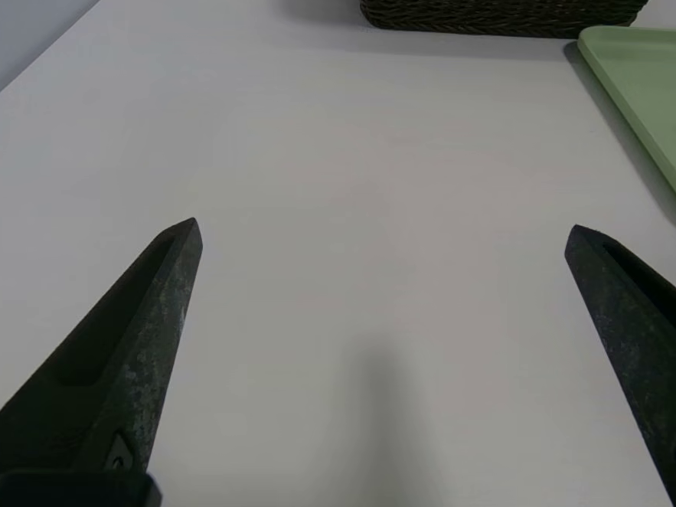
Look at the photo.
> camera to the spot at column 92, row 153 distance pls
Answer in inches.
11.4 in
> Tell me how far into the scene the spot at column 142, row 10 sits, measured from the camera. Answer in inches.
17.5 in
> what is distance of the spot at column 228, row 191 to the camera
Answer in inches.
10.6 in
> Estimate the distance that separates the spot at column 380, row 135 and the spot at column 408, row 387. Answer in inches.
6.8 in
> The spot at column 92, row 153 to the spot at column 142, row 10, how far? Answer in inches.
8.9 in
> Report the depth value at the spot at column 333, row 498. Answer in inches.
6.3 in
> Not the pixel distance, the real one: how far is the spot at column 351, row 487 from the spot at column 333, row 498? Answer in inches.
0.3 in
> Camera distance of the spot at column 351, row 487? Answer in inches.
6.4 in
